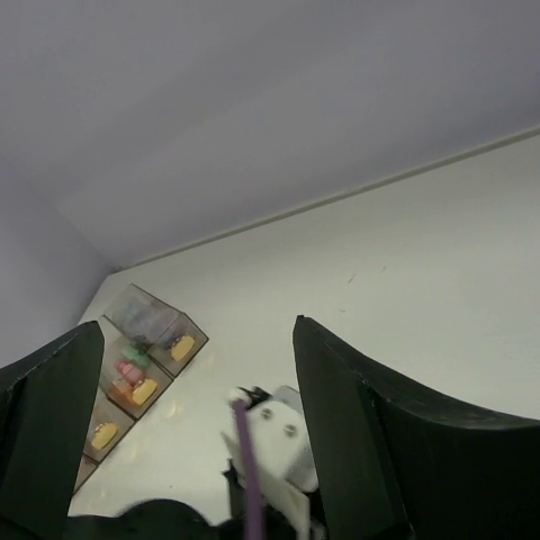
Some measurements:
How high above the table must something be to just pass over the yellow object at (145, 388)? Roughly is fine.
It reaches 41 mm.
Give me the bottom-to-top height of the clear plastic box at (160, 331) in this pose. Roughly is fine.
I'd say 60 mm.
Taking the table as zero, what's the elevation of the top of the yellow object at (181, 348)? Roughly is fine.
Its top is 38 mm up.
